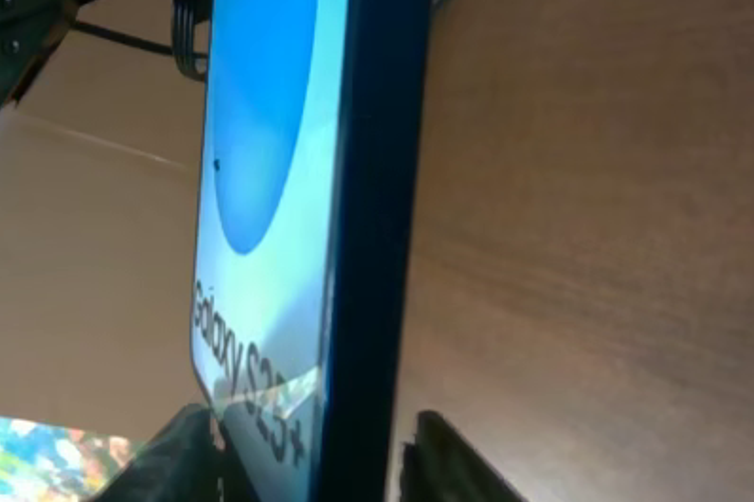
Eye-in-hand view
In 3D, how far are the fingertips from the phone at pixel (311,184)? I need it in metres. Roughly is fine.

0.05 m

